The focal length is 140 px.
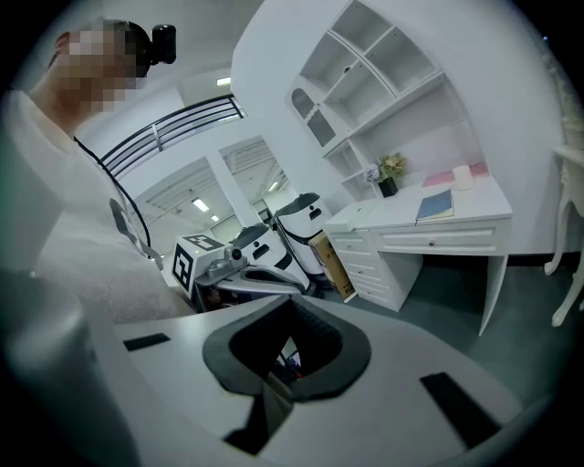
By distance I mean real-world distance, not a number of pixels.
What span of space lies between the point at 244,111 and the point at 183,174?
1680 millimetres

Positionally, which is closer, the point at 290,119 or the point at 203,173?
the point at 290,119

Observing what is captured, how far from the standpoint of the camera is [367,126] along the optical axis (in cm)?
72.0

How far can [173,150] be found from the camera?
5.174ft

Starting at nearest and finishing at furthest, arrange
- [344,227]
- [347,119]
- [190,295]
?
[190,295] < [344,227] < [347,119]

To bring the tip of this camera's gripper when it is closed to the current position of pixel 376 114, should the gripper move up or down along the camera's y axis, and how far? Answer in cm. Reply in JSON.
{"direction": "up", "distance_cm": 70.7}

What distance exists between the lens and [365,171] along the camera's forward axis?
804 mm

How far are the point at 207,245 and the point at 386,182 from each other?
107.3cm

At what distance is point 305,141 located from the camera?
1.465 meters

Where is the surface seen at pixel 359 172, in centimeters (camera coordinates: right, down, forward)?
(48.3, -41.0, 89.8)

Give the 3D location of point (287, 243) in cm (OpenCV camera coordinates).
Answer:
(-6.0, 17.6, 170.6)

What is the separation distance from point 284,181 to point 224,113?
9.029 feet

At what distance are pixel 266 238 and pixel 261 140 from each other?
2.047 metres

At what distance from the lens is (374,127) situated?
808mm

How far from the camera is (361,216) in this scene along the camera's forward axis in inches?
30.67

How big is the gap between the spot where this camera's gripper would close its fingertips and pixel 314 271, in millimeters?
1500

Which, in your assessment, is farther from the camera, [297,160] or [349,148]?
[297,160]

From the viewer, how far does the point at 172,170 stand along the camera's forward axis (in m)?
1.581

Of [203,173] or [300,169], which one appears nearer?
[300,169]

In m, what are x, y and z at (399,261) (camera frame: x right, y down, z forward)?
(0.710, 0.211, 0.780)

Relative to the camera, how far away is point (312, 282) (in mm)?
1496

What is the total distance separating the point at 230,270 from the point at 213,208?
17.236 ft

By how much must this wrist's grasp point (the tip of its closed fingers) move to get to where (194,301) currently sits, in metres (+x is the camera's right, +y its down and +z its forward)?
(-0.122, 0.041, 0.041)

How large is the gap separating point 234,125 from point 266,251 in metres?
2.247

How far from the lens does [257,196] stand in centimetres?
461.8

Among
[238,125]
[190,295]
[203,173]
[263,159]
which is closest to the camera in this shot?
[190,295]

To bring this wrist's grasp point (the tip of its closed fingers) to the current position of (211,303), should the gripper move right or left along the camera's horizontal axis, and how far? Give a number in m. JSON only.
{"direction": "left", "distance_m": 0.097}
